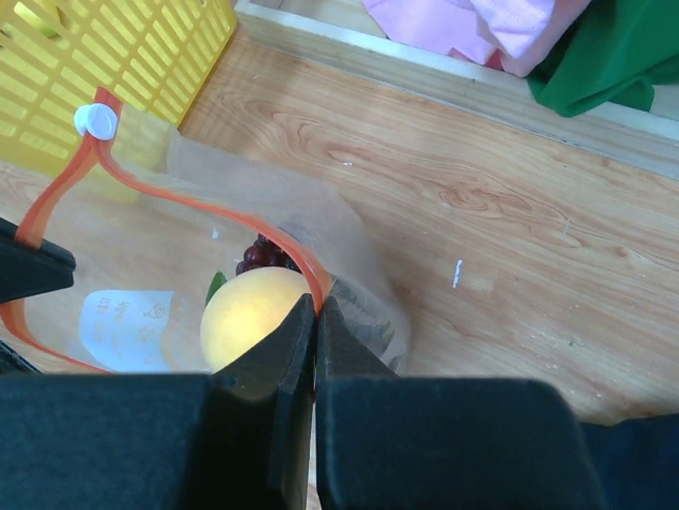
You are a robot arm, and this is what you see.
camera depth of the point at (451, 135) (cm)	40.7
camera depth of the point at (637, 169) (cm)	35.9
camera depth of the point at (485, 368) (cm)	35.0
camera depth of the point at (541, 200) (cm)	37.2
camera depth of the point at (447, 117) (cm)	41.3
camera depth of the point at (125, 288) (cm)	45.4
